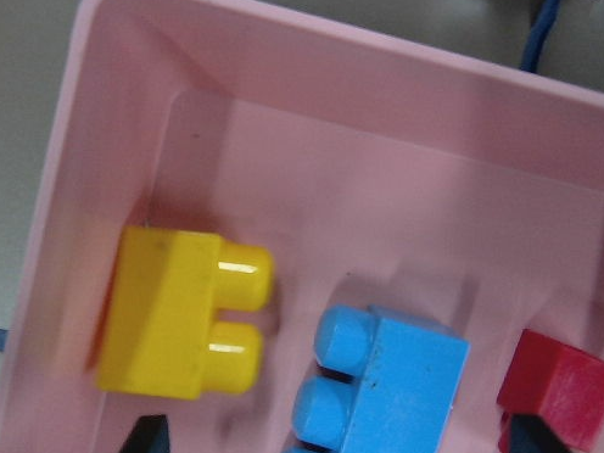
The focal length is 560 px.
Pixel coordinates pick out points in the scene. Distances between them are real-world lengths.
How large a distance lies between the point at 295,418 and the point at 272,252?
73 mm

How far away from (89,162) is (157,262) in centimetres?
6.0

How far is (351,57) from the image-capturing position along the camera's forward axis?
169mm

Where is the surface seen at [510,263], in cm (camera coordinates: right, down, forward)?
(9.9, 1.8, 26.8)

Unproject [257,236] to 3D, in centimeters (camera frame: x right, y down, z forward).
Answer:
(-2.0, 0.5, 25.8)

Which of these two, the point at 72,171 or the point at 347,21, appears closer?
the point at 72,171

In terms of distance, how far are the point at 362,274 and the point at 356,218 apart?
0.026 m

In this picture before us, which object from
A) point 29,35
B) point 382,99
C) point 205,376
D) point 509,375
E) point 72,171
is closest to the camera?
point 72,171

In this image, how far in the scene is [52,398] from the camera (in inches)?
7.53

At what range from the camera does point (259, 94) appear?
237mm

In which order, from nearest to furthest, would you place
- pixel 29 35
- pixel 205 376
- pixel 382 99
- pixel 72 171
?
pixel 72 171, pixel 382 99, pixel 205 376, pixel 29 35

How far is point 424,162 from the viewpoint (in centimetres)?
26.2

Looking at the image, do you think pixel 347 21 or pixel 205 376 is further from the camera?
pixel 347 21

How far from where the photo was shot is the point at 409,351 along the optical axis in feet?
0.753

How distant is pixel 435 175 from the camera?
0.263m

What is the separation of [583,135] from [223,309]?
0.161 meters

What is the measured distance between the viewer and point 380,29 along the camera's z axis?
257 millimetres

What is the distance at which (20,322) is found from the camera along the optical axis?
0.152m

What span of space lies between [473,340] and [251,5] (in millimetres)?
189

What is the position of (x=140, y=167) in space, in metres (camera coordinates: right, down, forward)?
(-0.066, -0.024, 0.229)

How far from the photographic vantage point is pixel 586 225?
270 millimetres

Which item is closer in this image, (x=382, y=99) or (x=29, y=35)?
(x=382, y=99)

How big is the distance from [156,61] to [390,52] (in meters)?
0.091
